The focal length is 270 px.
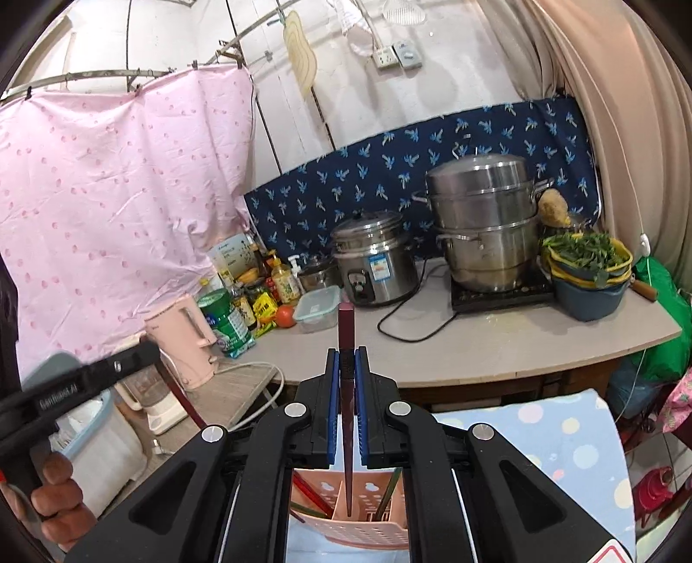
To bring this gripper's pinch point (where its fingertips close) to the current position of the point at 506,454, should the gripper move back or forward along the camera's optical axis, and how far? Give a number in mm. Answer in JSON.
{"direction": "back", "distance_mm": 76}

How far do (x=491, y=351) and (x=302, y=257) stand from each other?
0.92 metres

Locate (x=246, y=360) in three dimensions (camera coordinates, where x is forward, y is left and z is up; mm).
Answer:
(777, 315, -216)

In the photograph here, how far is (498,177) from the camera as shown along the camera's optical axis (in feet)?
1.53

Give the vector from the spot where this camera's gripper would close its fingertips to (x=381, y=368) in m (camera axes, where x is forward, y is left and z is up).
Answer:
(0.442, -0.072, -0.134)

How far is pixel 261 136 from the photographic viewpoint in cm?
107.6

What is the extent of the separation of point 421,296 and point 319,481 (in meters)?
0.64

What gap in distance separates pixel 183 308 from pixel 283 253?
0.65 metres

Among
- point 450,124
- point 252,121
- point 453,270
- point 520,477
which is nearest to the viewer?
point 520,477

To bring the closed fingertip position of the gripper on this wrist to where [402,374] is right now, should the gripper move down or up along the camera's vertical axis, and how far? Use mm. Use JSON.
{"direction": "down", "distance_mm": 138}

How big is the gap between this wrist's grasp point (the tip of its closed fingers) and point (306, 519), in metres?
0.24

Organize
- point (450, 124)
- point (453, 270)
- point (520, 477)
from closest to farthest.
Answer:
1. point (520, 477)
2. point (453, 270)
3. point (450, 124)

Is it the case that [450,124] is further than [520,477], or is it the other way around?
[450,124]

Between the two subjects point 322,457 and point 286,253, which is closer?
point 322,457

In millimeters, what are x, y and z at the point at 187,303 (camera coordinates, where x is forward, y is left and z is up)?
(621, 427, -34)

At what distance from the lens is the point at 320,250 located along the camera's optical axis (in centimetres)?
118.2

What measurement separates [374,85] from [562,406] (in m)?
1.17

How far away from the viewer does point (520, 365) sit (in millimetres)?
426

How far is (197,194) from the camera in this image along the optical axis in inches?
35.07

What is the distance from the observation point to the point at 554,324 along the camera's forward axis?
0.48 meters

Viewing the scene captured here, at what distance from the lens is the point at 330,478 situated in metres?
0.27

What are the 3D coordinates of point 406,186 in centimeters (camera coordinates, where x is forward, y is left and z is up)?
(89.2, -21.0, 37.3)

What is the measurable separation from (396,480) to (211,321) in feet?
2.34

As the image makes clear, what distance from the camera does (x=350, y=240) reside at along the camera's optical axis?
768 millimetres

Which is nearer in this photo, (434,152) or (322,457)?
(322,457)

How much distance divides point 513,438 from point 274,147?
1332 mm

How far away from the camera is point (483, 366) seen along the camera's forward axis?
468mm
